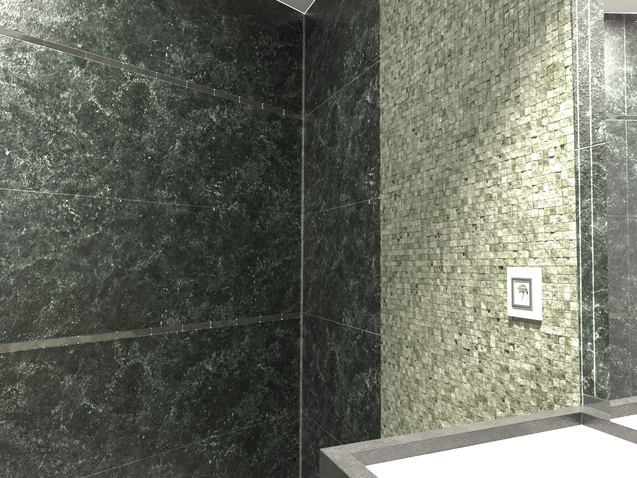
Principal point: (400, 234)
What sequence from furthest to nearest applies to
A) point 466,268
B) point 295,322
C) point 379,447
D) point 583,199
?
point 295,322, point 466,268, point 583,199, point 379,447

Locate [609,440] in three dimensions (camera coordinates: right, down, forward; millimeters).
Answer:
(409, 401, 1061)

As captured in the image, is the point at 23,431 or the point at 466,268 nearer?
the point at 466,268

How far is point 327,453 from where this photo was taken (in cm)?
91

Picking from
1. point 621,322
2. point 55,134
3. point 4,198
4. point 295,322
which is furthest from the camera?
point 295,322

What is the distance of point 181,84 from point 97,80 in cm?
38

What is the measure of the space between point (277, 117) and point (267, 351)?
1258 millimetres

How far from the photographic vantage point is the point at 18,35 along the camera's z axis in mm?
1978

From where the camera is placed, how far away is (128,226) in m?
2.29

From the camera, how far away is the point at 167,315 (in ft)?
7.94

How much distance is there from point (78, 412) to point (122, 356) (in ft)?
0.83

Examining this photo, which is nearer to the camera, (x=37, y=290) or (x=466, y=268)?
(x=466, y=268)

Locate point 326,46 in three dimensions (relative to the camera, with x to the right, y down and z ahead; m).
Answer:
(-0.38, -0.97, 2.80)

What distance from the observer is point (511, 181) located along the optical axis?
1456 mm

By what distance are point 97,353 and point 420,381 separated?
1317 millimetres

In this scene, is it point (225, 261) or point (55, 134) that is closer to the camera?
point (55, 134)

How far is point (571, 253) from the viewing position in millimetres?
1253

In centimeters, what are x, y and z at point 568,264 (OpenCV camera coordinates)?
(39, 7, 126)

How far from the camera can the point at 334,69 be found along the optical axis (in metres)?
2.69

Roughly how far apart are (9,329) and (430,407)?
1.51 meters

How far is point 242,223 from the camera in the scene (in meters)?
2.76

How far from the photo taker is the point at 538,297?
52.6 inches

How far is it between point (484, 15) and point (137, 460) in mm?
2207
